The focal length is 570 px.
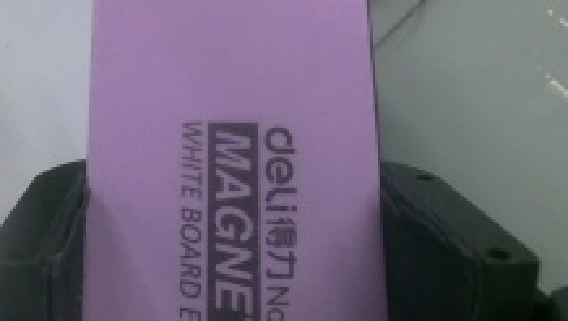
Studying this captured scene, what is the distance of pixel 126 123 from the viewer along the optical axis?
0.297 ft

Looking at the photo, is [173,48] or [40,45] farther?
[40,45]

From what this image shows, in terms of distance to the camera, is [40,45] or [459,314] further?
[40,45]

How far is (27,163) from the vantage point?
0.299 metres

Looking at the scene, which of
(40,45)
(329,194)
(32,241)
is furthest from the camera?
(40,45)

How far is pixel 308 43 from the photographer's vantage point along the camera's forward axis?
0.097 metres

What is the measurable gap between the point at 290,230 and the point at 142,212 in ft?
0.078

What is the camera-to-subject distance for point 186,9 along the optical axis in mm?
95

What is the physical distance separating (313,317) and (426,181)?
2.8 centimetres

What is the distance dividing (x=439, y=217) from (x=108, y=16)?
0.061m

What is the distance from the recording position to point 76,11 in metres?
0.391

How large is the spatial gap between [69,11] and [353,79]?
1.142 ft

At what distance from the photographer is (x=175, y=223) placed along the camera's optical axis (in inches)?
3.48

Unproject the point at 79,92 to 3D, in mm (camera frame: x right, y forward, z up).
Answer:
(-130, 344, 43)

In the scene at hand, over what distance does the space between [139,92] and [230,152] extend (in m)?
0.018

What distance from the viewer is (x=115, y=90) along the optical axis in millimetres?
91

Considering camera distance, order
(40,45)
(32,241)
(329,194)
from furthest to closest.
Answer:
(40,45), (329,194), (32,241)

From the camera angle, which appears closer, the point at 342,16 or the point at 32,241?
the point at 32,241

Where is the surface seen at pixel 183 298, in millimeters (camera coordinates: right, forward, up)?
(-16, 87, -22)

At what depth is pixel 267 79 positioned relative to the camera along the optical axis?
0.311 ft

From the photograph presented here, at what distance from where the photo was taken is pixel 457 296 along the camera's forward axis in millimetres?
78

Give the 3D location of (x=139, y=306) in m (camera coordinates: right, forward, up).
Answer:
(-0.023, 0.085, -0.023)
